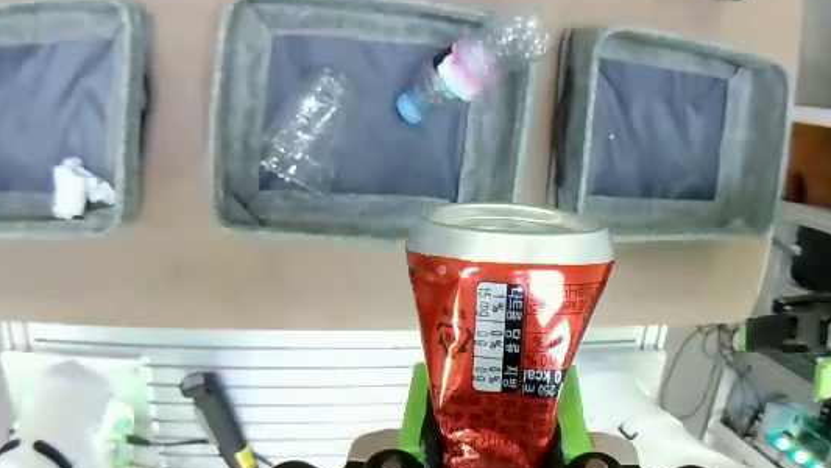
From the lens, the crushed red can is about 10.7 centimeters away.
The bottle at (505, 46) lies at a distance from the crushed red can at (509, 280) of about 39.7 centimeters.
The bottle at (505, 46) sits 45.7 centimeters from the camera.
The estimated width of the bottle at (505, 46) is 4.8 centimeters.
